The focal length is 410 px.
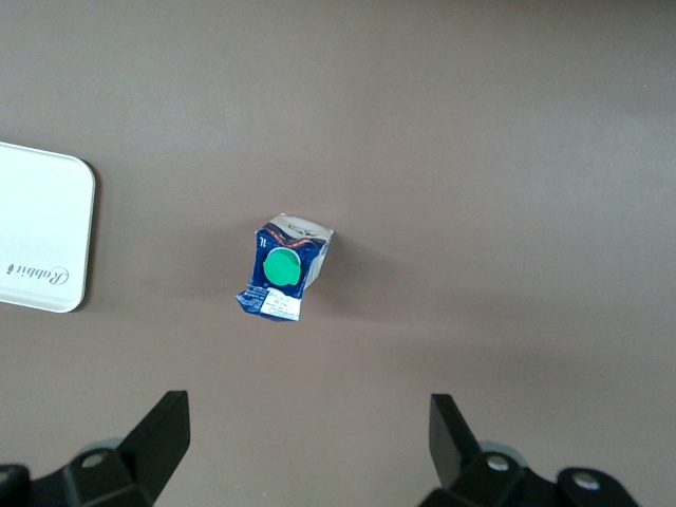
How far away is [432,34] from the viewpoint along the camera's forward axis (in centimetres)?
51.5

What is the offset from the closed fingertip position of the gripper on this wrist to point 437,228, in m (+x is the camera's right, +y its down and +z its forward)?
(0.142, -0.096, 0.390)

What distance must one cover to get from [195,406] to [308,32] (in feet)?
1.787

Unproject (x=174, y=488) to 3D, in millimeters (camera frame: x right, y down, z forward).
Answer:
(-257, 362, 627)

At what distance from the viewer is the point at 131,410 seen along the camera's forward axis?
0.608m

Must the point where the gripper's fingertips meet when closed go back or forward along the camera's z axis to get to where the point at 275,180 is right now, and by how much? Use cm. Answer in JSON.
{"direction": "forward", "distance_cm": 38.5}

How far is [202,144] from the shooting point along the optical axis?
1.784 ft

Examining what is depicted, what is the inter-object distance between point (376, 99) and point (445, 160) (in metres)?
0.119

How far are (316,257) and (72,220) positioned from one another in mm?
392

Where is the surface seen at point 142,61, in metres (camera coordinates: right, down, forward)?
(-0.259, -0.253, 0.529)

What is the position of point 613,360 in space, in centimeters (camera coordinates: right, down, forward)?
(38.7, 15.0, 57.5)

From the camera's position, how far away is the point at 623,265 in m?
0.554

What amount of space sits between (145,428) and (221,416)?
53.1cm

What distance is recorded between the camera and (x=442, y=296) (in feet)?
1.863

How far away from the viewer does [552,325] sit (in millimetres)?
570

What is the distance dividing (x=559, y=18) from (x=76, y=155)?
65.5cm

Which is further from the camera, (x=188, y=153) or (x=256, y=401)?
(x=256, y=401)

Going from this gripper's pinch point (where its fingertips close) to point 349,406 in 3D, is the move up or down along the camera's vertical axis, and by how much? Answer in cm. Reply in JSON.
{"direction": "down", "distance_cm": 16.1}

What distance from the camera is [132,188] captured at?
21.86 inches

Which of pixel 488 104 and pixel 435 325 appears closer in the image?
pixel 488 104

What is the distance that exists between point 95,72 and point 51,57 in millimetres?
60

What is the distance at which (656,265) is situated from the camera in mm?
553

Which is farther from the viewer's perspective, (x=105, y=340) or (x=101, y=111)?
(x=105, y=340)

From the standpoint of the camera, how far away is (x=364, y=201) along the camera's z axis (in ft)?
1.805

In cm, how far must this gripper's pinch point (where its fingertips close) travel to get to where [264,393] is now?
46.8
